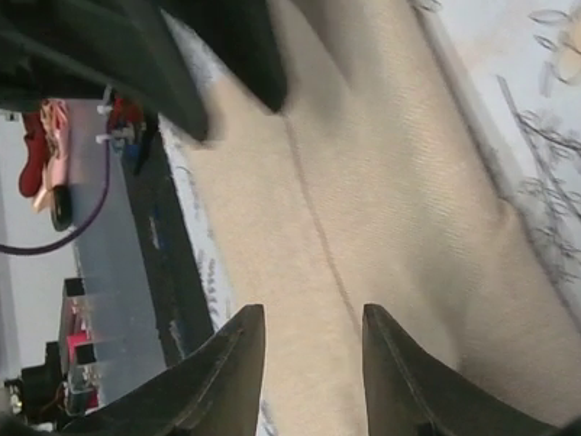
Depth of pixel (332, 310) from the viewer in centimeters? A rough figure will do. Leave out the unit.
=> 21
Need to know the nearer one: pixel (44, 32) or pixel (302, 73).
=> pixel (44, 32)
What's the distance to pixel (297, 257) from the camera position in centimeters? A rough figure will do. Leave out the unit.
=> 23
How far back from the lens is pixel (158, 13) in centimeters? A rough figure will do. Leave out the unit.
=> 15
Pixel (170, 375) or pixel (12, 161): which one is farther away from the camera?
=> pixel (12, 161)
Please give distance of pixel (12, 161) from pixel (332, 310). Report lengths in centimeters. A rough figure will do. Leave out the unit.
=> 273
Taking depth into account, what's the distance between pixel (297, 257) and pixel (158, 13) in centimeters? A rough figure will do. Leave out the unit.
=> 11
